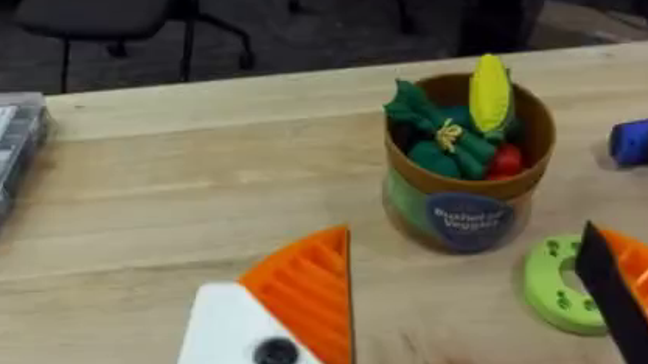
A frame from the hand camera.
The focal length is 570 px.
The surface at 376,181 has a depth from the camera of 23.0 in.
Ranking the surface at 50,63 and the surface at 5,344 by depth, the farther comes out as the surface at 50,63.
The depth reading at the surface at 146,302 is 21.6 in.
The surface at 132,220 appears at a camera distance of 23.1 in.
